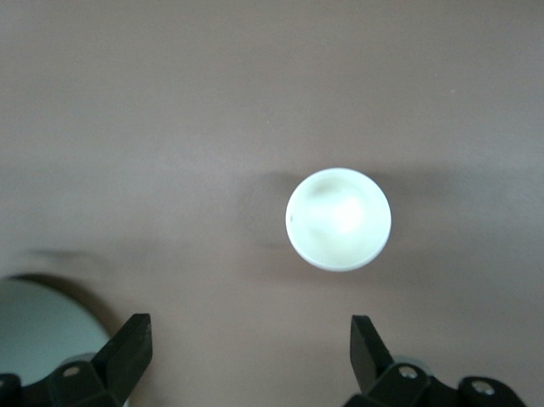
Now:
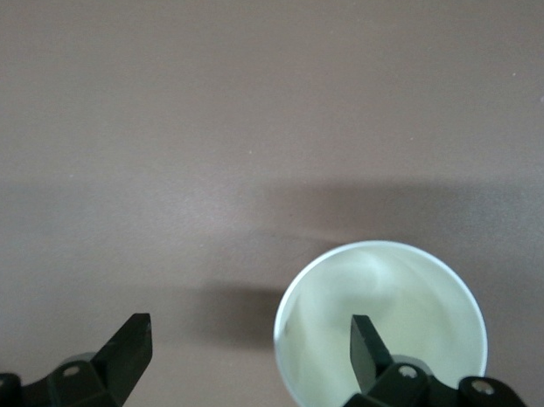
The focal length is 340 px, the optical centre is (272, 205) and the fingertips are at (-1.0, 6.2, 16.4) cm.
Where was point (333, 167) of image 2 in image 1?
[321, 132]
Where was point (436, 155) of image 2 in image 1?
[386, 125]
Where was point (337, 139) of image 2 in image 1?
[324, 114]
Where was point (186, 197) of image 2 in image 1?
[225, 151]
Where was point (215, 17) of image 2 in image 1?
[241, 29]
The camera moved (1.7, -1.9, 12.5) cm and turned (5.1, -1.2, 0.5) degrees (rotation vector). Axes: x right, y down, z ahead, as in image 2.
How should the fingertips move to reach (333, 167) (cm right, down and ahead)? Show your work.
Same point in image 1: (321, 132)
Lens distortion: small
With the camera's turn undone = (321, 132) rotated by (-5.1, 1.2, -0.5) degrees = (327, 163)
Shift in x = 327 - 333 = -6 px, too small to triangulate
Depth ≈ 21.1 cm
Right of the camera = (x - centre x) * depth / focal length = (333 - 272) * 21.1 / 340 = 3.8 cm
Down from the camera = (y - centre y) * depth / focal length = (167 - 205) * 21.1 / 340 = -2.4 cm
Offset = (right, down, depth) - fingertips = (3.8, -2.4, 21.1) - (-1.0, 6.2, 16.4) = (4.8, -8.6, 4.7) cm
Between the fingers? no
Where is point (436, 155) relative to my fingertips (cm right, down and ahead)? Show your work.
Same point in image 1: (386, 125)
Lens distortion: small
With the camera's turn undone = (386, 125) rotated by (-5.1, 1.2, -0.5) degrees = (391, 155)
Shift in x = 391 - 436 = -45 px
Pixels from centre = 391 - 272 = 119 px
Depth = (focal length * move right - pixels from centre * move ahead) / shift = (340 * 1.7 - 119 * 12.5) / (-45) = (578 - 1487.5) / (-45) = -909.5 / (-45) = 20.2 cm
Right of the camera = (x - centre x) * depth / focal length = (436 - 272) * 20.2 / 340 = 9.7 cm
Down from the camera = (y - centre y) * depth / focal length = (155 - 205) * 20.2 / 340 = -3.0 cm
Offset = (right, down, depth) - fingertips = (9.7, -3.0, 20.2) - (-1.0, 6.2, 16.4) = (10.7, -9.2, 3.8) cm
Between the fingers? no
